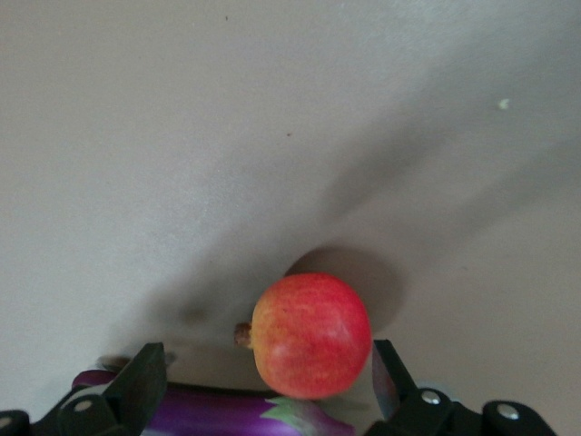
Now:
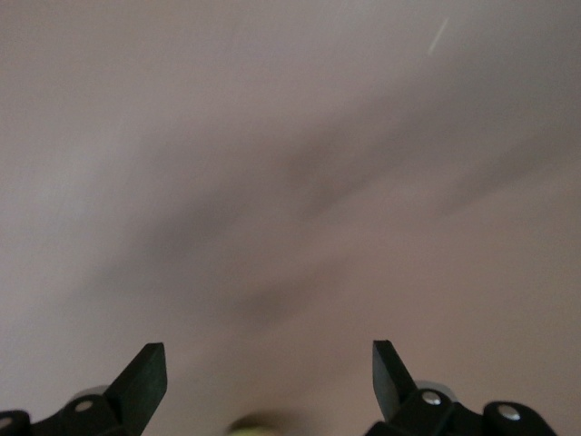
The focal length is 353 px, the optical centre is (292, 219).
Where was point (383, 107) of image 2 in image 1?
[451, 179]
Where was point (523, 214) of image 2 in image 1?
out of view
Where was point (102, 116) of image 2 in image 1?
[183, 214]
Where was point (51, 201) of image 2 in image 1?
[148, 287]
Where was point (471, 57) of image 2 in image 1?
[550, 116]
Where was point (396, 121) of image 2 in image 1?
[468, 191]
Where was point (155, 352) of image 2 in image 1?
on the gripper
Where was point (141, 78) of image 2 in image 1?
[213, 178]
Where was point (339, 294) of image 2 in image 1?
[425, 369]
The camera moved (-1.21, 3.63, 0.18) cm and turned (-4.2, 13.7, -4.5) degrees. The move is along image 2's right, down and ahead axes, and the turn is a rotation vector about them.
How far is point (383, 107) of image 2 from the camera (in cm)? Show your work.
In image 1: (451, 179)
Lens distortion: small
Corrected for the turn = (451, 179) rotated by (4.2, -13.7, 4.5) degrees = (362, 165)
Parallax in y = 165 − 107 = 58 px
Pixels from centre = 165 − 219 = -54 px
Depth = (focal length × move down − pixels from centre × move ahead) ÷ parallax = (353 × 3.63 − (-54) × 0.18) ÷ 58 = (1281.39 − (-9.72)) ÷ 58 = 1291.11 ÷ 58 = 22.3 cm
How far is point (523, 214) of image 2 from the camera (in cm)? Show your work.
In image 1: out of view, so can't triangulate
Depth ≈ 25.0 cm
